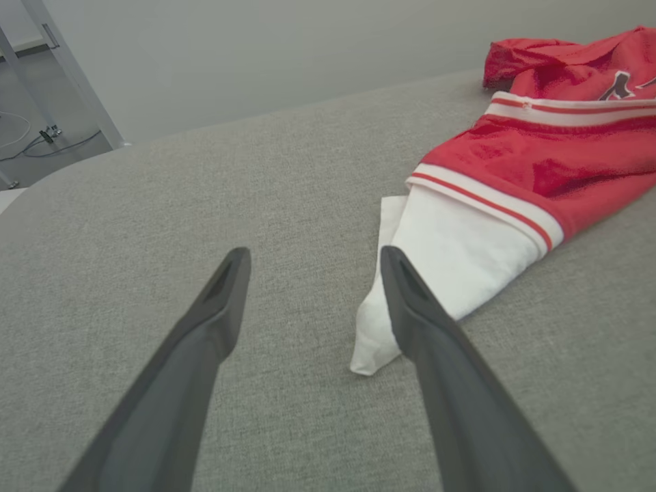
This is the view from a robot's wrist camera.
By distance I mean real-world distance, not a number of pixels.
Between the point at 521,255 and the point at 285,140, the distance is 21.8 centimeters.
Between the point at 206,143 and the point at 419,338, the distance is 31.5 centimeters.
Between the point at 137,154 and the point at 434,22, the distance is 50.0 centimeters.
Depth-wise, of the point at 521,255 and the point at 206,143, the nearer is the point at 521,255.
Comparing how far the point at 285,140 and the point at 127,69 are from the camera, the nearer is the point at 285,140.
